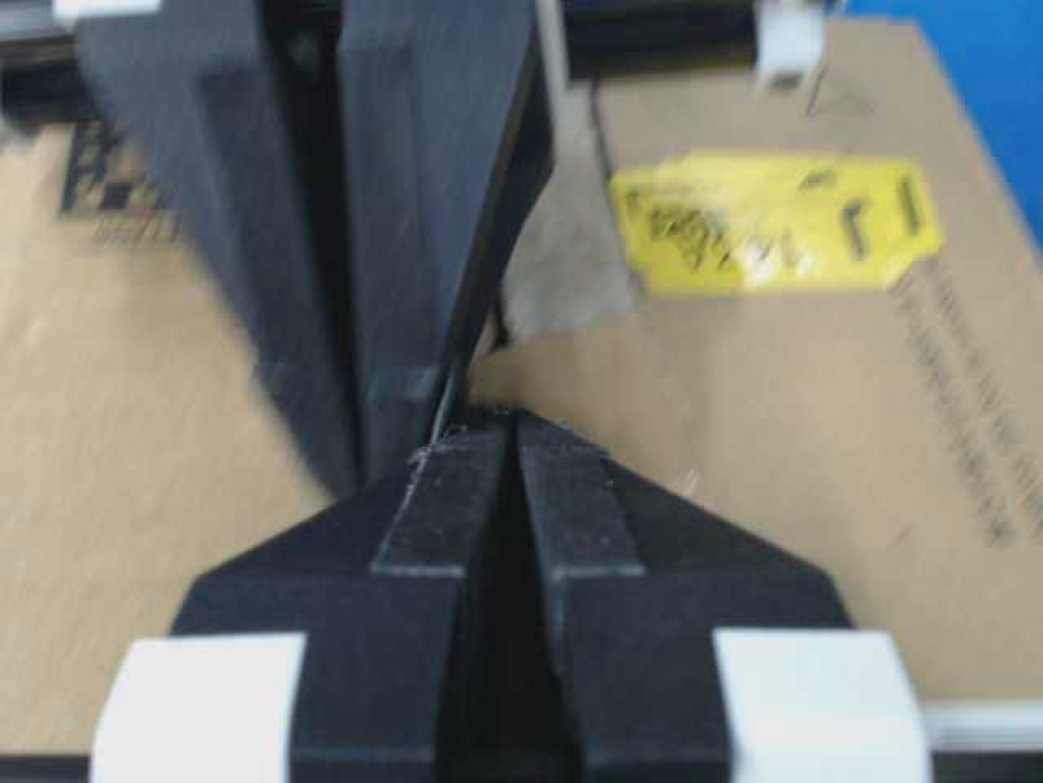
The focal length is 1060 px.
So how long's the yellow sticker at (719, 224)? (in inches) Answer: 2.4 inches.
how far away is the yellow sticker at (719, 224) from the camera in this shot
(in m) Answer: 0.196 meters.
